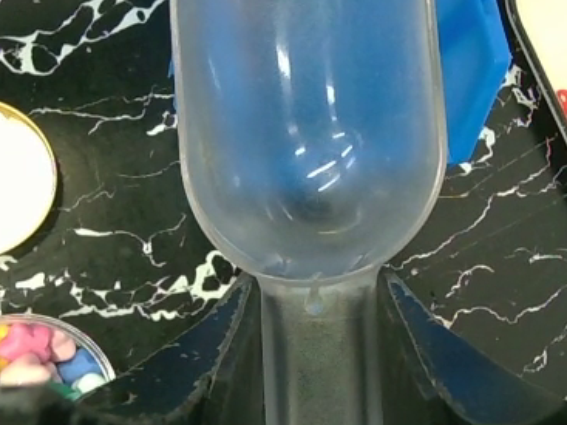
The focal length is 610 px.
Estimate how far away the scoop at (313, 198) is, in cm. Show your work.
Actual size ≈ 5.2 cm
Opposite edges: (192, 207), (437, 189)
Size in the image = √((437 − 192)² + (207 − 189)²) = 246 px
Distance from the camera = focal length × actual size ÷ size in the image = 610 × 5.2 ÷ 246 = 12.9 cm
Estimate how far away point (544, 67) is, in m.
0.44
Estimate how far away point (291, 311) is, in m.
0.13
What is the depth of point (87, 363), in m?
0.30
